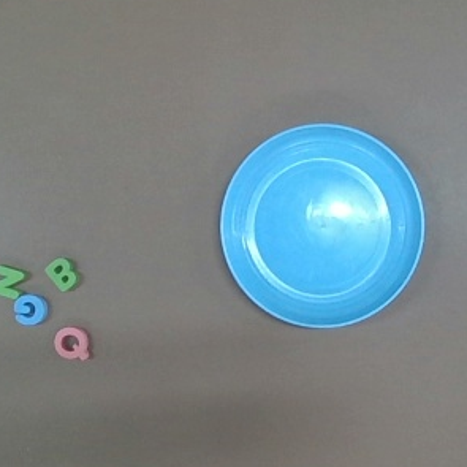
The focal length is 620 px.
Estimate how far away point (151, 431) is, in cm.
63.5
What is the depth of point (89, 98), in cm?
61.6
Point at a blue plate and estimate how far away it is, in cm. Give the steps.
Location: (320, 212)
Edges: (220, 225), (423, 225)
Apparent span = 423 - 220 = 203 px
Real span ≈ 19.8 cm
Depth = focal length * real span / apparent span = 620 * 19.8 / 203 = 60.5 cm
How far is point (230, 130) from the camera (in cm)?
61.5
